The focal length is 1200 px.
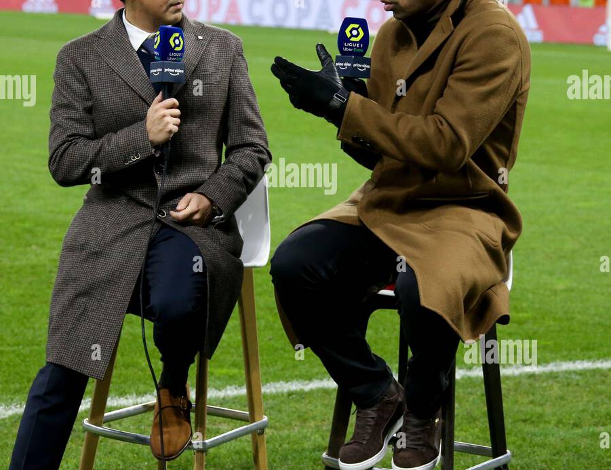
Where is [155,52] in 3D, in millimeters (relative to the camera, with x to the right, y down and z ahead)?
(-440, -536, 3520)

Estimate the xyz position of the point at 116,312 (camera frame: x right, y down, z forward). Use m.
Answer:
(-0.57, 0.23, 3.60)

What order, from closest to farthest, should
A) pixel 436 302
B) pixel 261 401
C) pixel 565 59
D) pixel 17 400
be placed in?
pixel 436 302
pixel 261 401
pixel 17 400
pixel 565 59

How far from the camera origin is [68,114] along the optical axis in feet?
12.4

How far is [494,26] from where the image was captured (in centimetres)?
351

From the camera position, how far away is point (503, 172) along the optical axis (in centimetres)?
367

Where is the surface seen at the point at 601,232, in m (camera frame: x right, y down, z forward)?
(2.05, -0.02, 8.34)

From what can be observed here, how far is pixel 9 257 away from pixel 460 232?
4281mm

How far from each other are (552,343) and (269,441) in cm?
186

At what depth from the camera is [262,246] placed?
12.8 feet

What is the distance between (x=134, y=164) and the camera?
3.72m

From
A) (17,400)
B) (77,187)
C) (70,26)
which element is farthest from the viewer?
(70,26)

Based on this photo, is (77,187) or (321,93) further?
(77,187)

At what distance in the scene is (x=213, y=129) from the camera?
3.89 m

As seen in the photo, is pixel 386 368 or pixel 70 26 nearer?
pixel 386 368

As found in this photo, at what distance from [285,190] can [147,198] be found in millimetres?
5821

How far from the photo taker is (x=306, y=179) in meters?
10.2

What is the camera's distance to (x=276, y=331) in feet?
19.6

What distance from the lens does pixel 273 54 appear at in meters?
20.3

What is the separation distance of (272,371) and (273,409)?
0.50 meters

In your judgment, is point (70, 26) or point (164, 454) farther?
point (70, 26)

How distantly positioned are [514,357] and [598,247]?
100 inches

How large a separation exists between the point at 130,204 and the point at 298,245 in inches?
23.4
